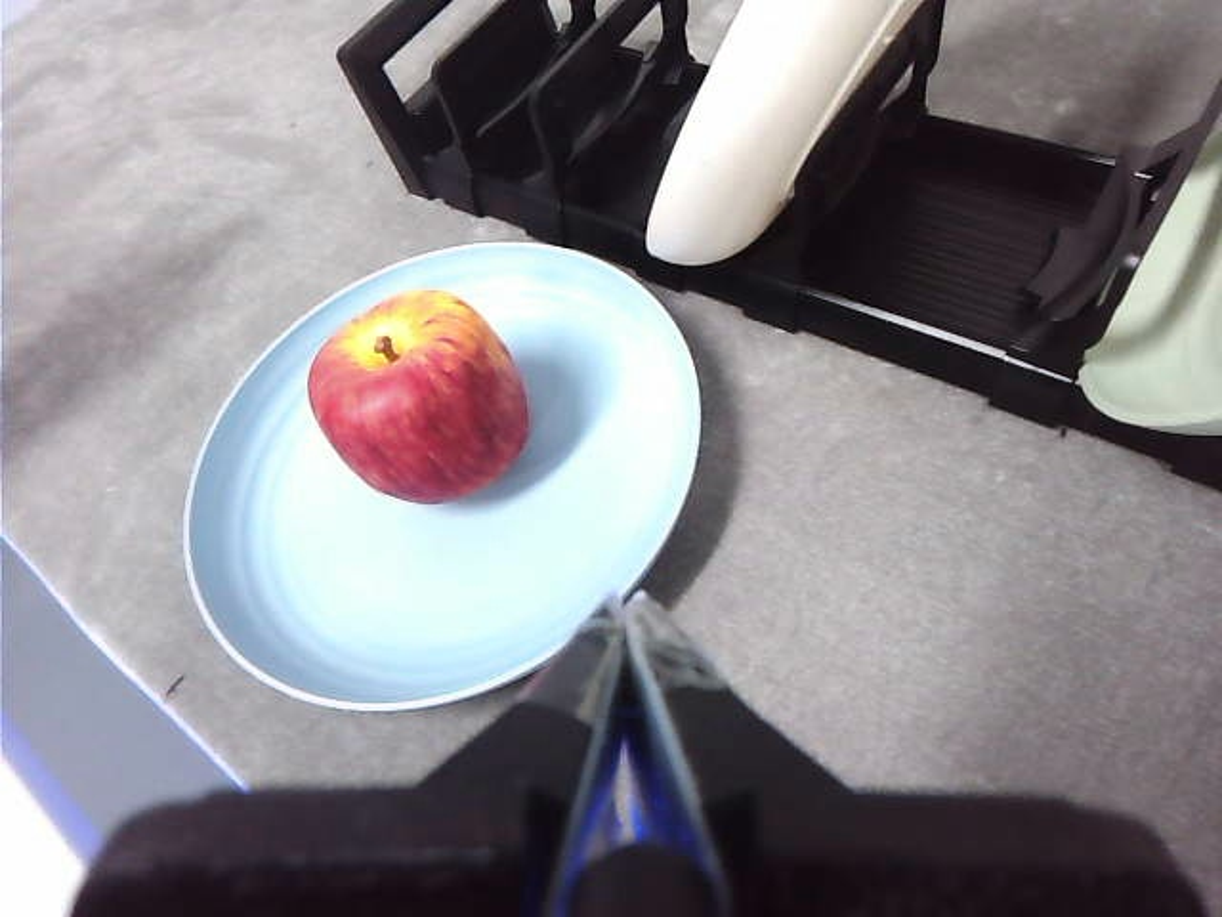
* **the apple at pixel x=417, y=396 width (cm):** 6.7
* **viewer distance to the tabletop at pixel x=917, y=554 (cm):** 28.3
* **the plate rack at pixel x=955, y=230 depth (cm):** 34.3
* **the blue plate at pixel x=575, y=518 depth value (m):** 0.311
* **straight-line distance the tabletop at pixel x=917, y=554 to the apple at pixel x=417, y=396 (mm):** 171
